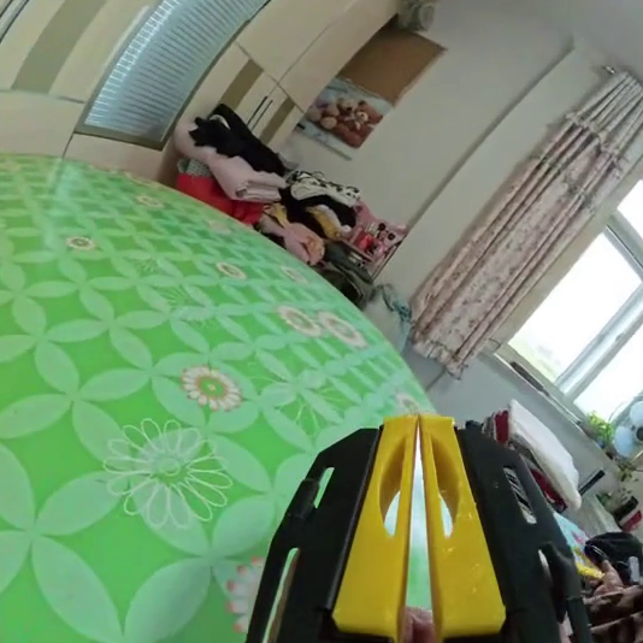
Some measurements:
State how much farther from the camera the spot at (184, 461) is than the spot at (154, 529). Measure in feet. Approx. 0.2 feet.
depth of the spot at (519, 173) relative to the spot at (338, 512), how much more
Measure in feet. Approx. 5.7 feet.
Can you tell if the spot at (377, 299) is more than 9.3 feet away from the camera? No.
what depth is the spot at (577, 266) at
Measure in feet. Approx. 7.0 feet.
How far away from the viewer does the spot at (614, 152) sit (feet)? Approx. 5.1 feet.
